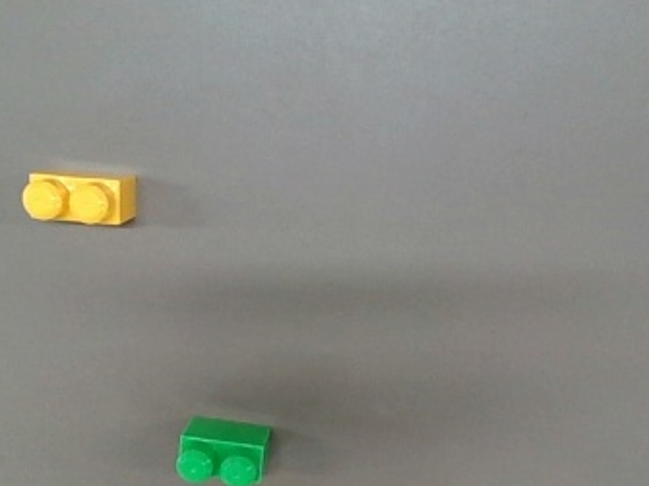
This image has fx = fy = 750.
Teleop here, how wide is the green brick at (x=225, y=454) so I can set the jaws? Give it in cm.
4.7 centimetres
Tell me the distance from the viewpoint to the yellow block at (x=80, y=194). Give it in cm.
50.2 centimetres
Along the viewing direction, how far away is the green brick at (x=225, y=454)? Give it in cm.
54.4 centimetres
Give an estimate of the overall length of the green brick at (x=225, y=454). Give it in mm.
66 millimetres
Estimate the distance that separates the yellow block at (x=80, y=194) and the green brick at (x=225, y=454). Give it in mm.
208 millimetres
